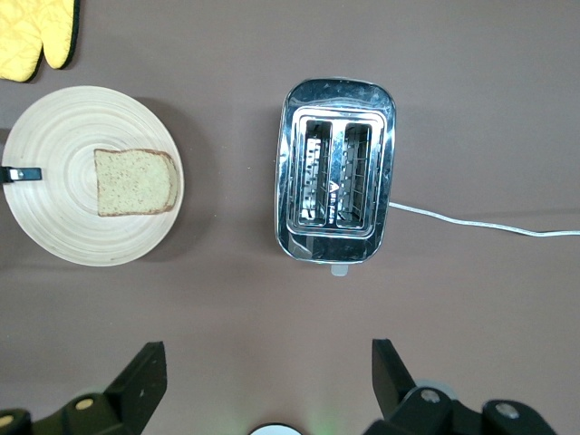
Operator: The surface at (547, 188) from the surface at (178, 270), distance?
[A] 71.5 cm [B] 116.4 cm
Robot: [A] 71.5 cm
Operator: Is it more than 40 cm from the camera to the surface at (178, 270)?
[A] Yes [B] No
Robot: [A] Yes
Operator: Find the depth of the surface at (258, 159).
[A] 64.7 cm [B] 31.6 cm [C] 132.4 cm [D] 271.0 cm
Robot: [A] 64.7 cm
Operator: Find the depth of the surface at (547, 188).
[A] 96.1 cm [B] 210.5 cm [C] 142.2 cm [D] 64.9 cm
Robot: [D] 64.9 cm
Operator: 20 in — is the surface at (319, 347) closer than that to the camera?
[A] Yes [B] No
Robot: [B] No
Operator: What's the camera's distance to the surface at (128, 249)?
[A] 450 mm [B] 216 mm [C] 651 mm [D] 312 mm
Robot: [C] 651 mm
